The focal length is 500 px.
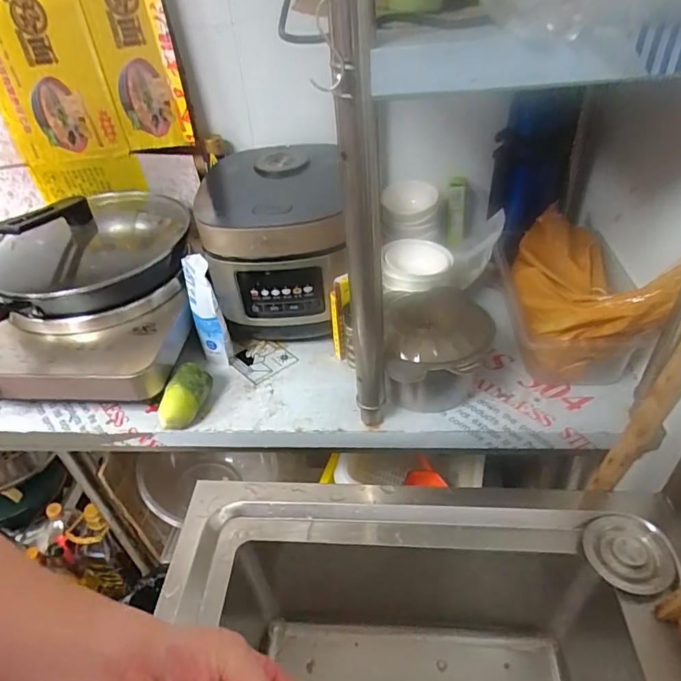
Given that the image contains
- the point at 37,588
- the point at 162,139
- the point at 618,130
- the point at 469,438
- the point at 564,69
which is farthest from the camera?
the point at 162,139

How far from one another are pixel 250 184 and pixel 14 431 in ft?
1.80

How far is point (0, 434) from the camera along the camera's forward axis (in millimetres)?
750

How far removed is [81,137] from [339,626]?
3.062 feet

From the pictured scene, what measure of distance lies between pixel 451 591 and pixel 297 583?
205mm

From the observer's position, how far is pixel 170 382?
27.83 inches

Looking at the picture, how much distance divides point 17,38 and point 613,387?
1067mm

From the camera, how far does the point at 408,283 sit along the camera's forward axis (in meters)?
0.78

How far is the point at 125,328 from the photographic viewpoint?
2.471ft

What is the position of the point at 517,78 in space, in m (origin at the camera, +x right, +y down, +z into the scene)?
(0.141, -0.209, 0.414)

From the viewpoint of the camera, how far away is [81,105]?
869 millimetres

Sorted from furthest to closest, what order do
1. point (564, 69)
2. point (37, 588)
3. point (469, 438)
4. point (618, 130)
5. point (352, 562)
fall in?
point (618, 130) > point (469, 438) > point (352, 562) > point (564, 69) > point (37, 588)

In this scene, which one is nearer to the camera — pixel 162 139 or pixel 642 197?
pixel 642 197

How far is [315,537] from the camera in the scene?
0.58 m

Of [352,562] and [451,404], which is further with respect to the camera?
[451,404]

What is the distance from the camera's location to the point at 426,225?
3.009 feet

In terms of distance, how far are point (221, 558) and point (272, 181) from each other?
0.58 meters

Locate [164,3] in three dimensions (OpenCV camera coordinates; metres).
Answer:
(-0.278, -0.530, 0.800)

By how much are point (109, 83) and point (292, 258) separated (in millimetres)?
469

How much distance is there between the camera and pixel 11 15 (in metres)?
0.80

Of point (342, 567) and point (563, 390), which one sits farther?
point (563, 390)

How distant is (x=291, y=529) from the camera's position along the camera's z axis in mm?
585

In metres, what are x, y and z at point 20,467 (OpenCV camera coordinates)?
(-0.826, 0.327, 1.244)
